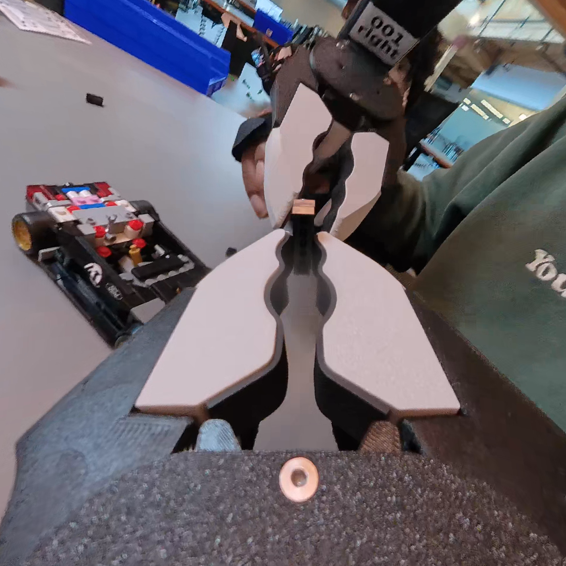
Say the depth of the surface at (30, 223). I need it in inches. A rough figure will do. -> 7
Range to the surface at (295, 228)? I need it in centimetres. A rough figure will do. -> 13
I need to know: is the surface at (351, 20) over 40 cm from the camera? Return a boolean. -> false
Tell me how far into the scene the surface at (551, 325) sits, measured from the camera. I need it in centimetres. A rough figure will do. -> 19
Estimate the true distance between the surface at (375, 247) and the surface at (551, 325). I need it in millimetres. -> 211
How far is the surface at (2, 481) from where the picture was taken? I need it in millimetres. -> 130
